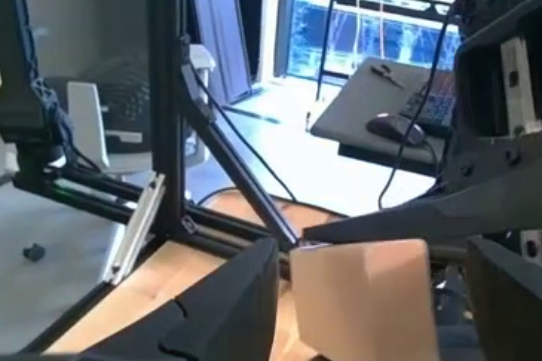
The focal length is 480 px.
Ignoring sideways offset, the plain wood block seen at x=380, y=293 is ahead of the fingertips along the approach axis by 2 centimeters.
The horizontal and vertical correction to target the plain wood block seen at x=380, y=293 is 0 centimeters to the right and 2 centimeters down.
